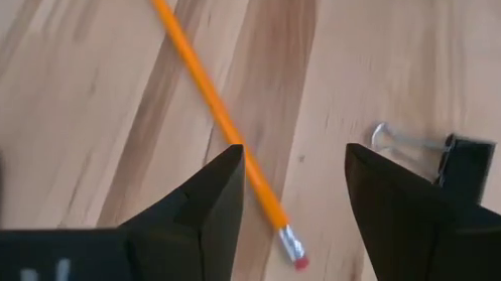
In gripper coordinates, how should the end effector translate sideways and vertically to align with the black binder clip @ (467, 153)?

Right by 8.6 centimeters and down by 2.4 centimeters

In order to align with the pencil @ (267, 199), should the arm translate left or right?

Left

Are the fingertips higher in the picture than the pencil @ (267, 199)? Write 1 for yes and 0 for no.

1

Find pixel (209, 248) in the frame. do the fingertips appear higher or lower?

Higher

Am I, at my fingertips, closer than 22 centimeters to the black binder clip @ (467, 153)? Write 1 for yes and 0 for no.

1

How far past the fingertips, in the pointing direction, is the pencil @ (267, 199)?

Approximately 3.6 centimeters

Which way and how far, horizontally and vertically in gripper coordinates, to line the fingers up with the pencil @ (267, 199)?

Left by 1.1 centimeters and down by 4.6 centimeters

